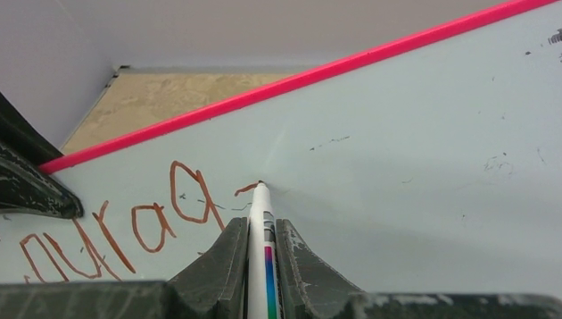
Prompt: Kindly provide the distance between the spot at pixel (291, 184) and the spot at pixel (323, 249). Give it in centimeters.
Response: 4.1 centimeters.

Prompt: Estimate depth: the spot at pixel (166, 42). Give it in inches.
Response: 28.9 inches.

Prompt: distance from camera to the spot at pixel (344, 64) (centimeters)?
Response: 17.3 centimeters.

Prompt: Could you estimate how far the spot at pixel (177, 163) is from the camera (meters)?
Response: 0.190 meters.

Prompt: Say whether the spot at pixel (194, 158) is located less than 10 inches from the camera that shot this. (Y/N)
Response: Y.

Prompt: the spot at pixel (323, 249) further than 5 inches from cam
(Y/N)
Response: Y.

